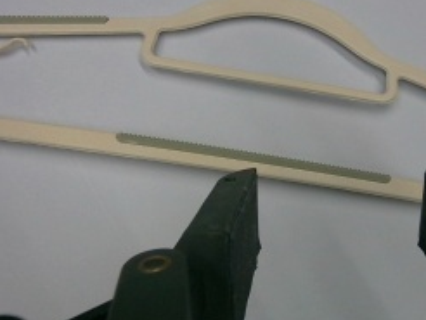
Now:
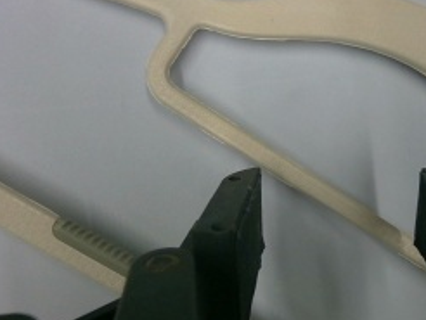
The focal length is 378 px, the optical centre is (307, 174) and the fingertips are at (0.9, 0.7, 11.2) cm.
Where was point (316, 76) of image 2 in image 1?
[225, 34]
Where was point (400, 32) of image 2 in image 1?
[255, 3]
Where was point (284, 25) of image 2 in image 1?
[199, 16]
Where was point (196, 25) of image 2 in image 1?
[158, 29]
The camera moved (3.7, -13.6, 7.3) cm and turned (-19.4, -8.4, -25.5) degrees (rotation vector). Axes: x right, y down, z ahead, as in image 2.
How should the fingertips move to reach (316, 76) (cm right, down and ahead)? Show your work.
Same point in image 1: (225, 34)
Lens distortion: small
With the camera's turn undone = (225, 34) rotated by (19.4, 8.4, 25.5) degrees = (383, -149)
Parallax in y = -149 − 76 = -225 px
Pixels from centre = -149 − 174 = -323 px
Depth = (focal length × move down − pixels from centre × move ahead) / parallax = (378 × (-13.6) − (-323) × 7.3) / (-225) = (-5140.8 − (-2357.9)) / (-225) = -2782.9 / (-225) = 12.4 cm
Right of the camera = (x − centre x) × depth / focal length = (316 − 307) × 12.4 / 378 = 0.3 cm
Down from the camera = (y − centre y) × depth / focal length = (76 − 174) × 12.4 / 378 = -3.2 cm
Offset = (right, down, depth) − fingertips = (0.3, -3.2, 12.4) − (0.9, 0.7, 11.2) = (-0.6, -3.9, 1.2) cm
Between the fingers? no
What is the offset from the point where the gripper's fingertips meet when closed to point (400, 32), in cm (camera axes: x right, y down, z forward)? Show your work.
Same point in image 1: (255, 3)
Lens distortion: small
With the camera's turn undone = (255, 3) rotated by (19.4, 8.4, 25.5) degrees = (436, -180)
Parallax in y = -180 − 32 = -212 px
Pixels from centre = -180 − 174 = -354 px
Depth = (focal length × move down − pixels from centre × move ahead) / parallax = (378 × (-13.6) − (-354) × 7.3) / (-212) = (-5140.8 − (-2584.2)) / (-212) = -2556.6 / (-212) = 12.1 cm
Right of the camera = (x − centre x) × depth / focal length = (400 − 307) × 12.1 / 378 = 3.0 cm
Down from the camera = (y − centre y) × depth / focal length = (32 − 174) × 12.1 / 378 = -4.5 cm
Offset = (right, down, depth) − fingertips = (3.0, -4.5, 12.1) − (0.9, 0.7, 11.2) = (2.1, -5.2, 0.9) cm
Between the fingers? no
